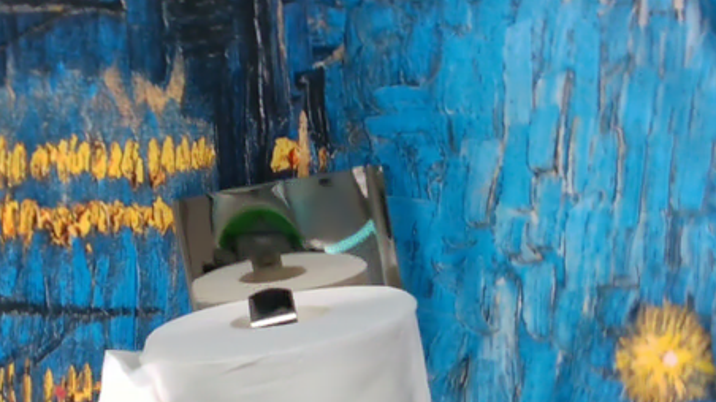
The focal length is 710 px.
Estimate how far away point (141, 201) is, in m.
0.35
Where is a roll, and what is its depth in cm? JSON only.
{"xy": [309, 271], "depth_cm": 33.6}
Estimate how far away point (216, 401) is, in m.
0.21
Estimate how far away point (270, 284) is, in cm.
33.5
